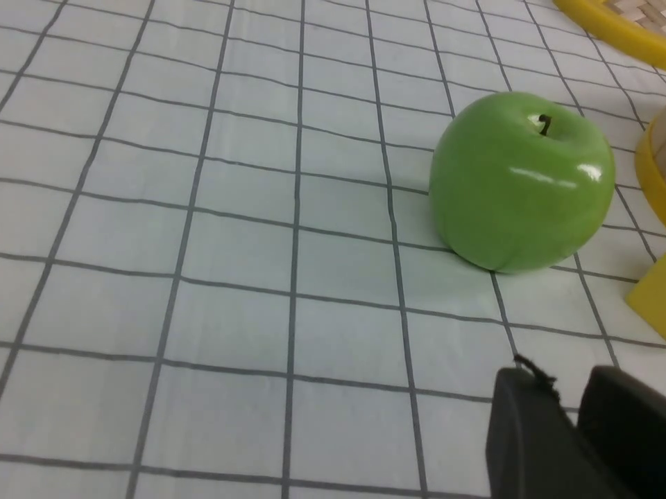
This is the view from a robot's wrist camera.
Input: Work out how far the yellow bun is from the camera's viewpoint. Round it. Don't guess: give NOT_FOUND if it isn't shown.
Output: NOT_FOUND
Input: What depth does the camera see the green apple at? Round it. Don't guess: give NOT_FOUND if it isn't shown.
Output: 10 inches
